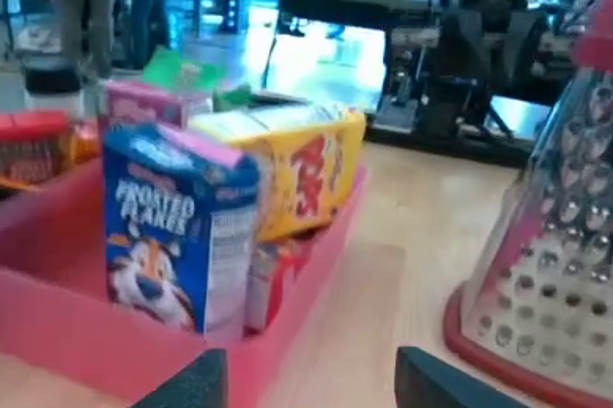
- From what the wrist cam shows, up or down to be dead-on the pink carton located at (139,103)?
- up
- how far do the fingers have to go forward to get to the pink carton located at (139,103)
(Unit: inches)
- approx. 10.2 in
- Suppose you drive the end effector forward by 13 in. Would you still come up short of the yellow cereal box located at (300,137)? Write 1 for yes and 0 for no.
- 0
